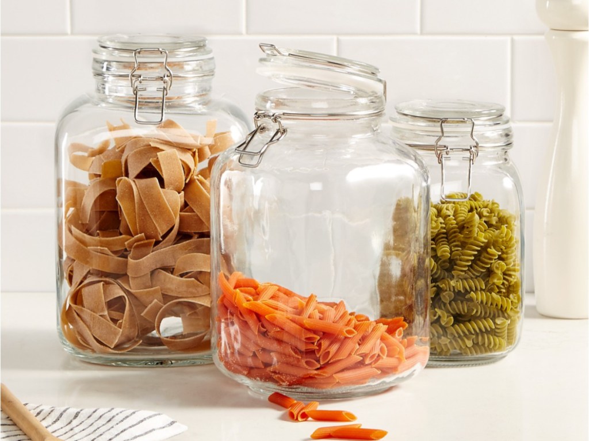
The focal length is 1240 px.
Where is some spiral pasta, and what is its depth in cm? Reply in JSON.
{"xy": [474, 278], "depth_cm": 96.5}
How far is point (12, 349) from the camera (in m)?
1.054
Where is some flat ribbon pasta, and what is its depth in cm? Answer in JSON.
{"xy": [140, 240], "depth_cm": 96.6}
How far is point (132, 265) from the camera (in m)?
0.966
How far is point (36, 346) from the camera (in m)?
1.063
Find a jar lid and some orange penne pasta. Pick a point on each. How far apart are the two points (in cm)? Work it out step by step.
Jar lid: at (319, 84), depth ≈ 92.7 cm
Orange penne pasta: at (307, 338), depth ≈ 89.3 cm
Offset across the image ≈ 18.6 cm
Depth offset = 92.7 - 89.3 = 3.4 cm
Total distance = √(offset across the image² + depth offset²) = √(18.6² + 3.4²) = 18.9 cm
